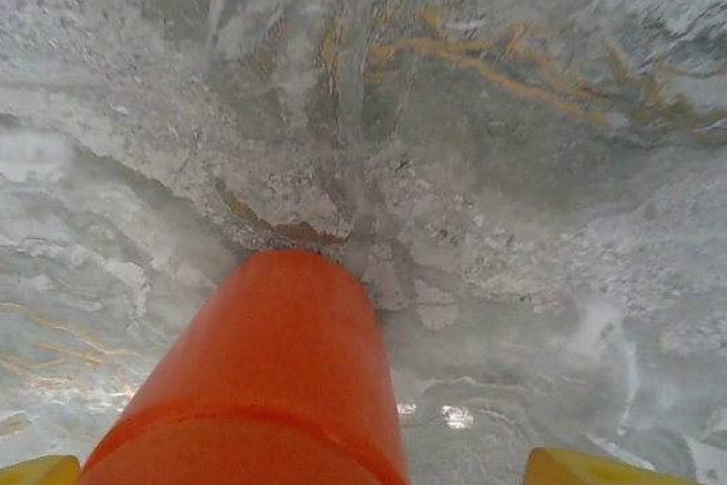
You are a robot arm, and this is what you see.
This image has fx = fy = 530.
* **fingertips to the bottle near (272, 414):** 2.9 cm.
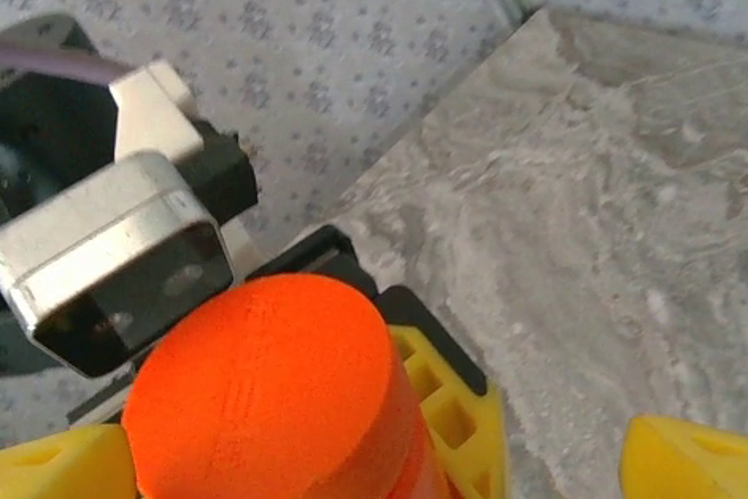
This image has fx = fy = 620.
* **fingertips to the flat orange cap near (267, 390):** 2.1 cm.
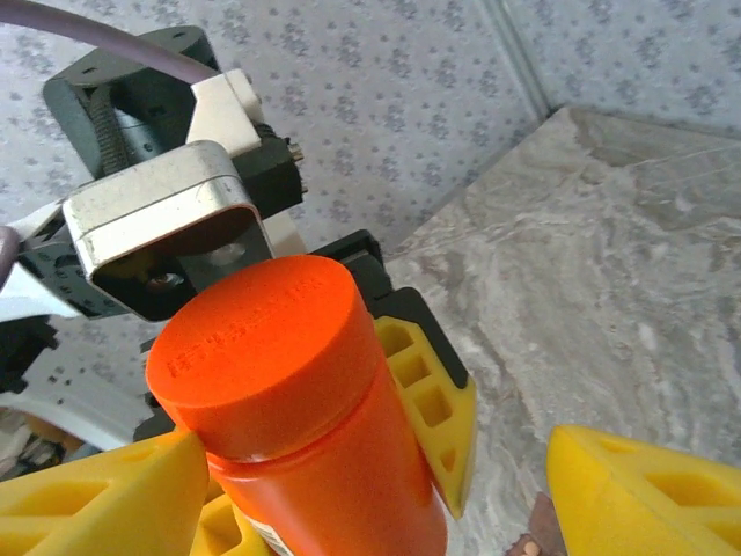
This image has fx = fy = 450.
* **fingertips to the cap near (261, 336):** 3.3 cm.
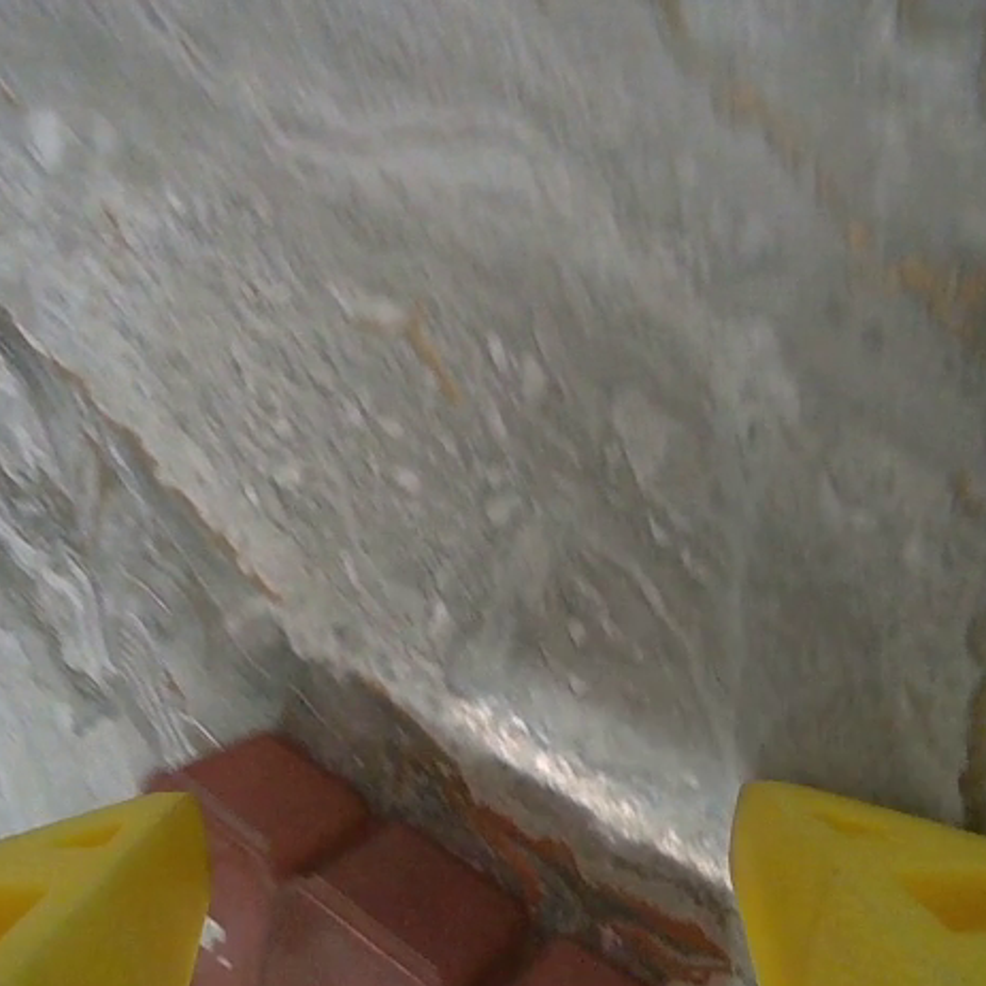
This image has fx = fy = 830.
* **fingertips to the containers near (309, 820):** 3.3 cm.
